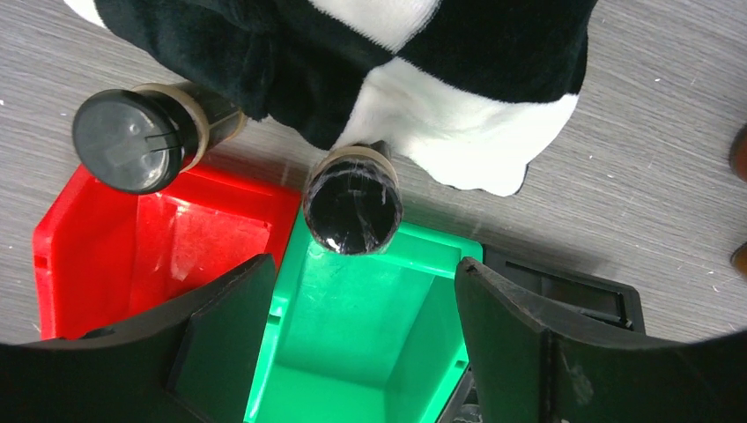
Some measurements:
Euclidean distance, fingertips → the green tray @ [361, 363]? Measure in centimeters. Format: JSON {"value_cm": 20.5}
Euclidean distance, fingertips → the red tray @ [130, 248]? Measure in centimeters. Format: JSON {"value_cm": 20.9}
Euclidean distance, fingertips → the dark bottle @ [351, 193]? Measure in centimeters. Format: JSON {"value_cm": 2.7}
